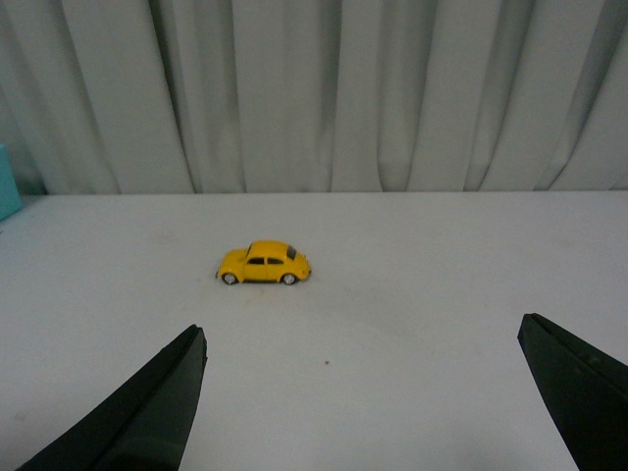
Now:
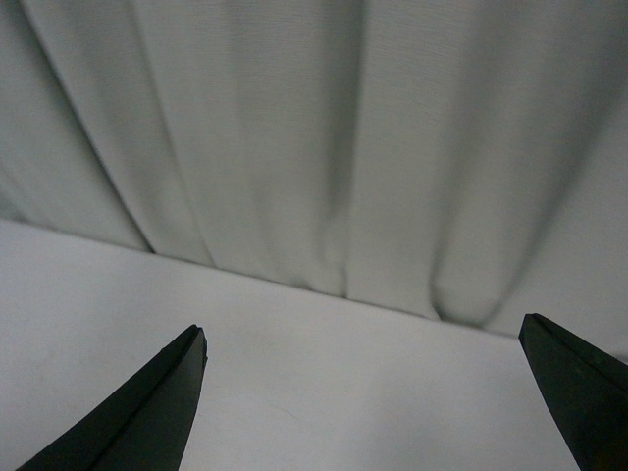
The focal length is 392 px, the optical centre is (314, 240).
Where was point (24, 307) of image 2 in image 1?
[91, 318]
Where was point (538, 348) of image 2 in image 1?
on the gripper
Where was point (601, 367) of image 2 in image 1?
on the gripper
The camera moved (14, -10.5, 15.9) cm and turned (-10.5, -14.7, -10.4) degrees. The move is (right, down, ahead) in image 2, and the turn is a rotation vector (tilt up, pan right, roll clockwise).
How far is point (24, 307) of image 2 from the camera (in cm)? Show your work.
Match in image 1: (91, 318)
Lens distortion: small
With the camera's turn undone = (91, 318) rotated by (10.5, 14.7, 10.4) degrees = (208, 213)
Parallax in x = 208 - 24 = 184 px
Pixels from centre = 208 - 314 = -106 px
Depth = (focal length * move right - pixels from centre * move ahead) / parallax = (392 * 14 - (-106) * 15.9) / 184 = (5488 - (-1685.4)) / 184 = 7173.4 / 184 = 39.0 cm
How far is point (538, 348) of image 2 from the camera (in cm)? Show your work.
Match in image 1: it moves with the camera, so can't triangulate
Depth ~ 9.2 cm
